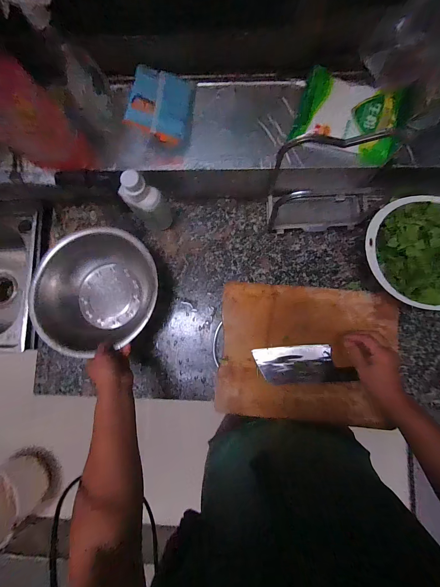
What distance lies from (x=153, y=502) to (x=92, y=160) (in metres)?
0.754

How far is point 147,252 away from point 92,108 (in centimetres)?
28.5

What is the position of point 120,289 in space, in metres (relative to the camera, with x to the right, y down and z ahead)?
(-0.242, -0.011, 0.628)

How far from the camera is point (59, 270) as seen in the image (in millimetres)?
571

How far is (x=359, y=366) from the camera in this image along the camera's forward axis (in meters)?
0.454

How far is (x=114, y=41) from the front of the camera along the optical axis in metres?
0.458

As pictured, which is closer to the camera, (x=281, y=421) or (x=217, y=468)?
(x=217, y=468)

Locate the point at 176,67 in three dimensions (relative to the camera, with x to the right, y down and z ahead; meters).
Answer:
(-0.087, -0.451, 0.514)

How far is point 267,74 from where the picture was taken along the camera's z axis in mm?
520

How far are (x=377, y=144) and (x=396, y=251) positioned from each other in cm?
20.8

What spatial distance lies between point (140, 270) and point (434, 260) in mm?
611

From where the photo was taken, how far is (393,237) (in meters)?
0.509

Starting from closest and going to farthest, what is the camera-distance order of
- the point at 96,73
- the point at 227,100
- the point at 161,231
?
the point at 96,73 → the point at 227,100 → the point at 161,231

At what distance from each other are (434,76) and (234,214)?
41.0cm

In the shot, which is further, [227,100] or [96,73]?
[227,100]

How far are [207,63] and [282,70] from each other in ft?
0.489

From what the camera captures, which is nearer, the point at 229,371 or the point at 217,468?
the point at 217,468

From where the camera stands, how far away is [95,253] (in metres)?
0.599

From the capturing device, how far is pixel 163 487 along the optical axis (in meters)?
0.600

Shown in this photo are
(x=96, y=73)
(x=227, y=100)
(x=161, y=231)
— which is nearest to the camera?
(x=96, y=73)

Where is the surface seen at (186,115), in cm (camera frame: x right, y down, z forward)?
(-6.6, -34.7, 50.2)

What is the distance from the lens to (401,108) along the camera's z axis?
1.529 ft

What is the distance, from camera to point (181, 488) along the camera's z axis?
2.008ft
